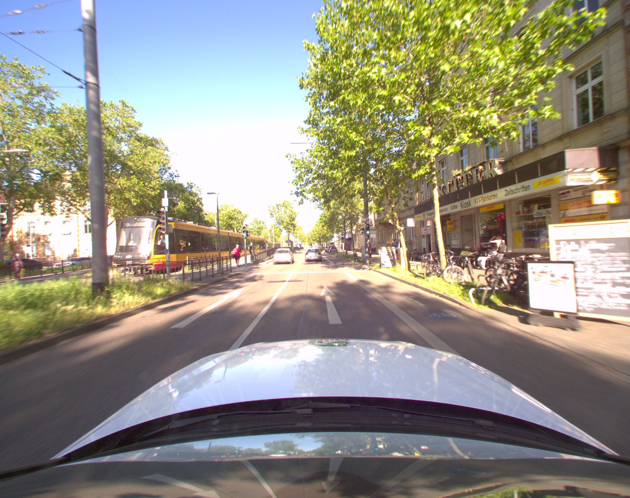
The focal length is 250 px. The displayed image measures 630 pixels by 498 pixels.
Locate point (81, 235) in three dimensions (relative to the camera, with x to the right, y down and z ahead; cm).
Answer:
(-4543, -267, 5121)

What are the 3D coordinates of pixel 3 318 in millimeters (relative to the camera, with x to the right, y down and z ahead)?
(-4822, 1059, 4154)

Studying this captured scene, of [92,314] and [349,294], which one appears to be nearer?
[92,314]

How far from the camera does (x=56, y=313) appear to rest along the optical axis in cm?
494

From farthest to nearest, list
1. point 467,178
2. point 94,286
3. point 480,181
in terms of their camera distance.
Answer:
point 467,178 > point 480,181 > point 94,286

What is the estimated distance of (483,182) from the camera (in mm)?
11422

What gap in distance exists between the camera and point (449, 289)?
751 cm

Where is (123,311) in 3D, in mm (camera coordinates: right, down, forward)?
(-4295, 1376, 5884)

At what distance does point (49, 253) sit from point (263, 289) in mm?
65175

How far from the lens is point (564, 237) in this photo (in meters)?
4.82

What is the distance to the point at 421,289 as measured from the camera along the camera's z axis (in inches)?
327

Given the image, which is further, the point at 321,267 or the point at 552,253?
the point at 321,267

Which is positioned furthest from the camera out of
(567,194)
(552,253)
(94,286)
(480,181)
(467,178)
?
(467,178)

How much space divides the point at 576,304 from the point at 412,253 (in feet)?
58.2

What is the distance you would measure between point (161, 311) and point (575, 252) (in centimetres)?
898

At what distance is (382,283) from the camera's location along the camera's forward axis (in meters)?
10.0

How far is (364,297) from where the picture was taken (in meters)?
7.25

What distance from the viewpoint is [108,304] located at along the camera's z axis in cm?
611

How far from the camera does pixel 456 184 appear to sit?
14.1m

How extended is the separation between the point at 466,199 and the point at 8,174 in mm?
43648

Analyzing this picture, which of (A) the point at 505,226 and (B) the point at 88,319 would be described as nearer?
(B) the point at 88,319

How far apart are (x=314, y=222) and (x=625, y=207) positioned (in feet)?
230

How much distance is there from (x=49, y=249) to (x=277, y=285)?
213 ft
